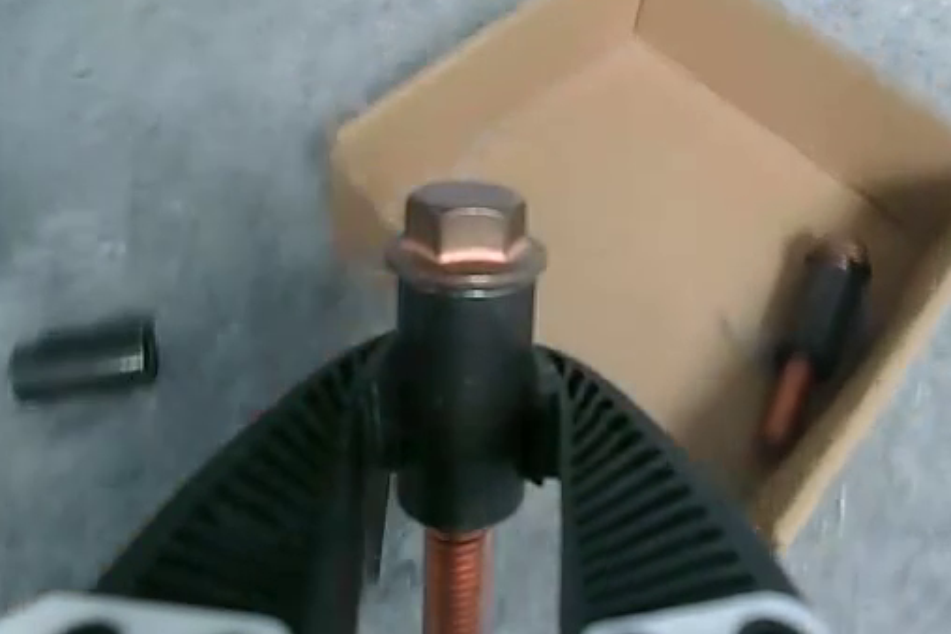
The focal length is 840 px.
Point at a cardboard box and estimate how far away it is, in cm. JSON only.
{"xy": [684, 135], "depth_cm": 32.6}
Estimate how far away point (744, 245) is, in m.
0.299
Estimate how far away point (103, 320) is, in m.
0.252
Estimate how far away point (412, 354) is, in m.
0.113
